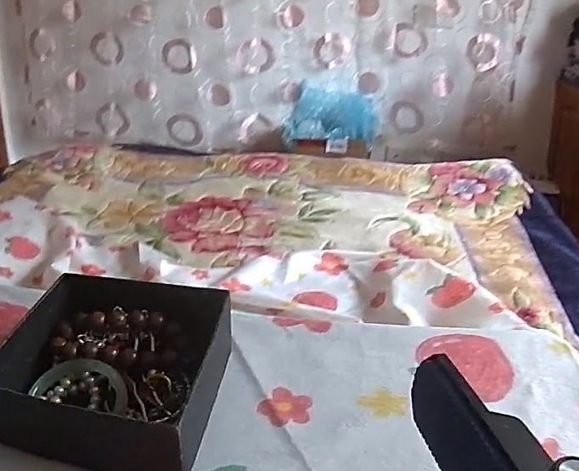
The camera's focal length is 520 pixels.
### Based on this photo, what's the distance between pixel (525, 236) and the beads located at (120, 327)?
104.7 centimetres.

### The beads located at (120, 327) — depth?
35.0 centimetres.

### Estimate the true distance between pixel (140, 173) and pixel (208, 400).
119.9 centimetres.

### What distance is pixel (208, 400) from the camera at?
31.1 centimetres.

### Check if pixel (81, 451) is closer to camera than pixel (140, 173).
Yep.

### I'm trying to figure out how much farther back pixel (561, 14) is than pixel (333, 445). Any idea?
156.4 centimetres.

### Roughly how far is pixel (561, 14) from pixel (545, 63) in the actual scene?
23.1 centimetres.

